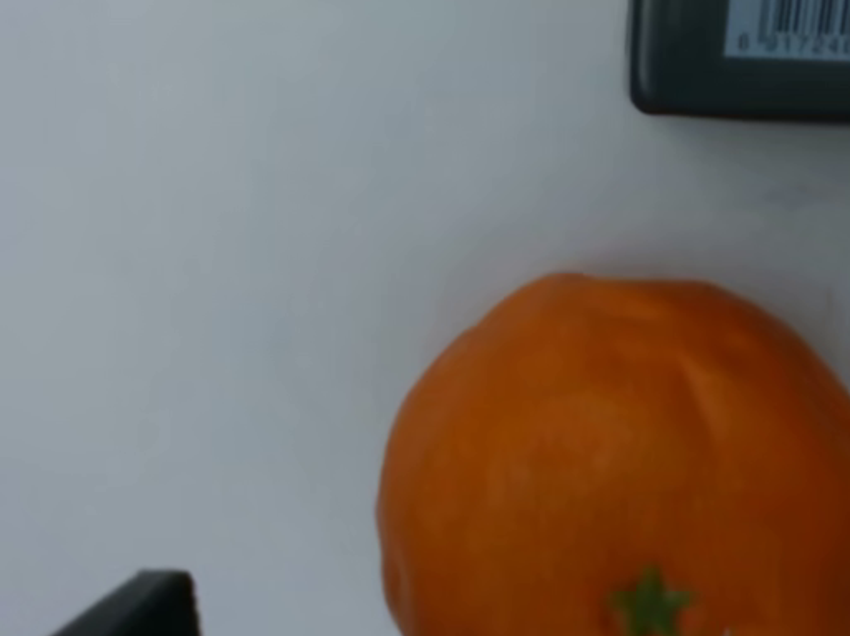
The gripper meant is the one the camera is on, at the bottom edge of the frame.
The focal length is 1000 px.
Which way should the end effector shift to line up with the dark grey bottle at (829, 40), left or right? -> right
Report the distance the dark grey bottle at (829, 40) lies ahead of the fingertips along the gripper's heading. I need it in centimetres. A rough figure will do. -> approximately 5 cm
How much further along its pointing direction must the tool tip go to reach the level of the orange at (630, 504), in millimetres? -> approximately 13 mm
